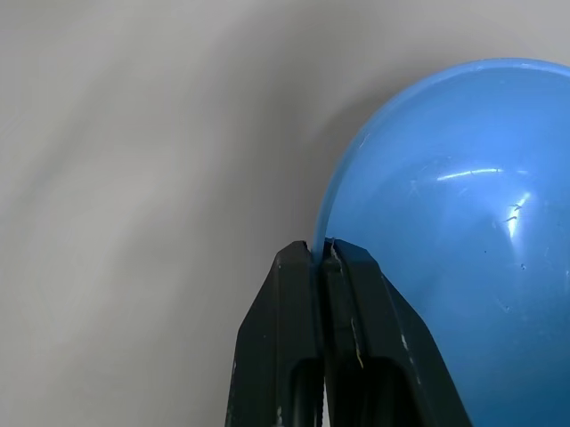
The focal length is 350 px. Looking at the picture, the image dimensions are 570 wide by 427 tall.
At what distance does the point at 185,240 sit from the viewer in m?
0.16

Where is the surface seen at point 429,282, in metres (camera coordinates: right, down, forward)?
(0.056, 0.026, 0.130)

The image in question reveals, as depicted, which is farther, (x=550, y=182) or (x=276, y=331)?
(x=550, y=182)

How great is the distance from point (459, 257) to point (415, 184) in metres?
0.03

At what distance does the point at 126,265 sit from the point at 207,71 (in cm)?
9.9

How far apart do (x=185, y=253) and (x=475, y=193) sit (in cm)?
12.2

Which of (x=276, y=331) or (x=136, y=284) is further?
(x=136, y=284)

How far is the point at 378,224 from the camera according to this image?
0.395ft

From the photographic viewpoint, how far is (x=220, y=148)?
0.17m

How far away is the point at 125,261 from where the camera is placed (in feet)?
0.51

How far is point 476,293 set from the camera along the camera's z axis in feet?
0.43

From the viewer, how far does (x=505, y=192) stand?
13.1 cm

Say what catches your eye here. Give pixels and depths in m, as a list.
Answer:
- blue bowl (446, 221): 0.128 m

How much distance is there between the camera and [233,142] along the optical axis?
0.17m

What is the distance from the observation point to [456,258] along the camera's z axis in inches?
5.12

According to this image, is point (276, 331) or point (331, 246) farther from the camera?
point (331, 246)

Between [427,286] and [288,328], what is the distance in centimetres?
8.7

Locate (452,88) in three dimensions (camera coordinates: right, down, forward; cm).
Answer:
(4.8, -3.5, 9.7)
